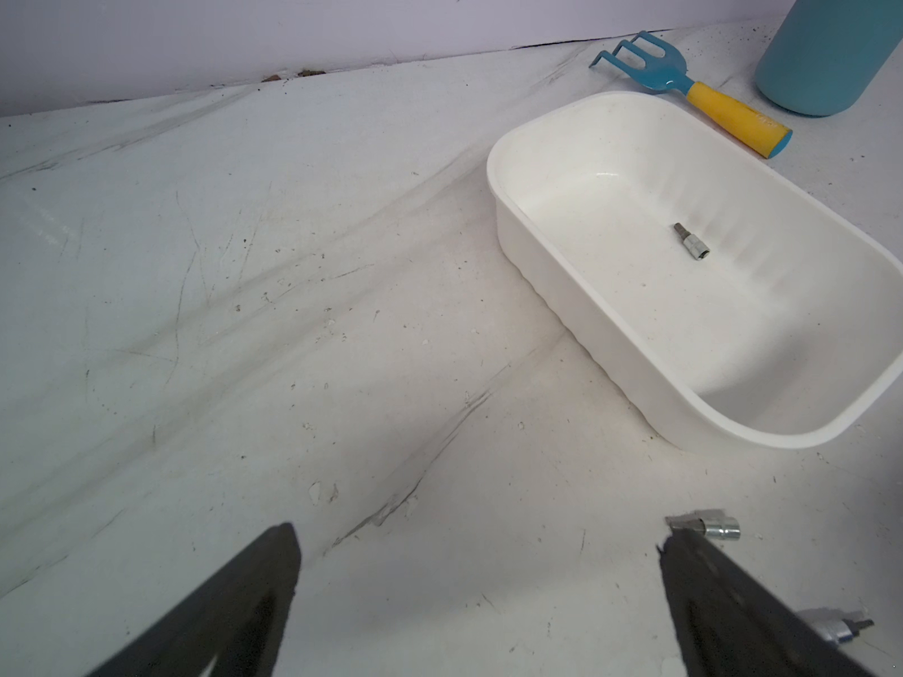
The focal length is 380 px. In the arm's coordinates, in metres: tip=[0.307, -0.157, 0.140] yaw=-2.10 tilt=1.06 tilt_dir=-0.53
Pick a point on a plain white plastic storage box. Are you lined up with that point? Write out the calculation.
Plain white plastic storage box: at (752, 344)
Where the gripper would land, going straight down: (485, 579)
Error right in the picture ≈ 0.183 m
Error up in the picture ≈ 0.128 m
Picture right, in the arm's axes = (cos(yaw), sin(yaw)) = (cos(-2.10), sin(-2.10)) = (-0.505, -0.863)
Picture up, in the arm's axes = (-sin(yaw), cos(yaw)) = (0.863, -0.505)
Move = error right × picture right + error up × picture up = 0.183 × (-0.505, -0.863) + 0.128 × (0.863, -0.505) = (0.018, -0.223) m
New position = tip + move = (0.307, -0.157) + (0.018, -0.223) = (0.325, -0.380) m
Length of the move = √(0.018² + (-0.223)²) = 0.224 m
Lined up (within 0.02 m)? 0.224 ≥ 0.02, so no
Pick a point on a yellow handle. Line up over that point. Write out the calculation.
Yellow handle: at (748, 125)
Where the gripper would land, going straight down: (485, 579)
Error right in the picture ≈ 0.246 m
Error up in the picture ≈ 0.335 m
Picture right, in the arm's axes = (cos(yaw), sin(yaw)) = (cos(-2.10), sin(-2.10)) = (-0.505, -0.863)
Picture up, in the arm's axes = (-sin(yaw), cos(yaw)) = (0.863, -0.505)
Move = error right × picture right + error up × picture up = 0.246 × (-0.505, -0.863) + 0.335 × (0.863, -0.505) = (0.165, -0.381) m
New position = tip + move = (0.307, -0.157) + (0.165, -0.381) = (0.472, -0.538) m
Length of the move = √(0.165² + (-0.381)²) = 0.415 m
Lined up before the move (within 0.02 m)? 0.415 ≥ 0.02, so no
